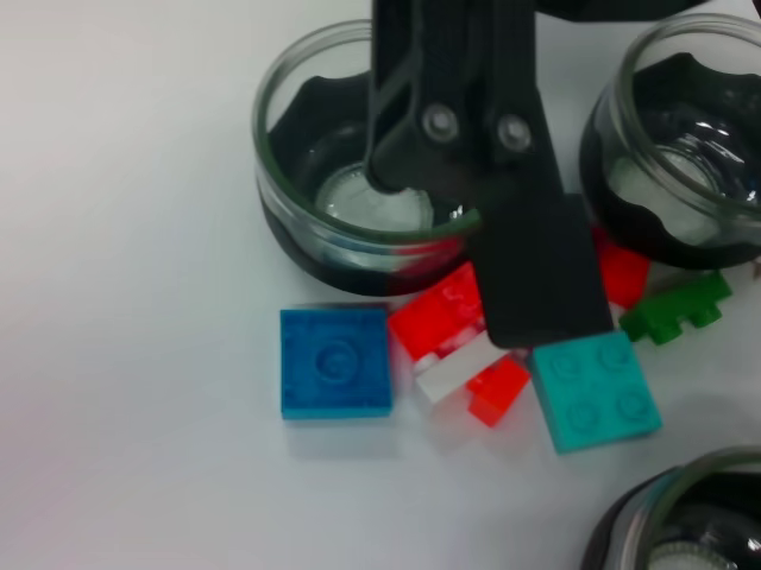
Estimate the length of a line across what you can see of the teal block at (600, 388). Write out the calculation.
True size ≈ 3.2 cm
Edge pixels: (540, 403), (645, 378)
Size in pixels = √((645 − 540)² + (403 − 378)²) = 108 px
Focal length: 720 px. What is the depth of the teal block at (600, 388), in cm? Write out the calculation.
Distance = focal length × true size / size in pixels = 720 × 3.2 / 108 = 21.3 cm
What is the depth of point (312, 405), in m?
0.203
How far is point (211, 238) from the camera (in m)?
0.230
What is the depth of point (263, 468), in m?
0.203
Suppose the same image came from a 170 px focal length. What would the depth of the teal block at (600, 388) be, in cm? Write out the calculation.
Distance = focal length × true size / size in pixels = 170 × 3.2 / 108 = 5.0 cm
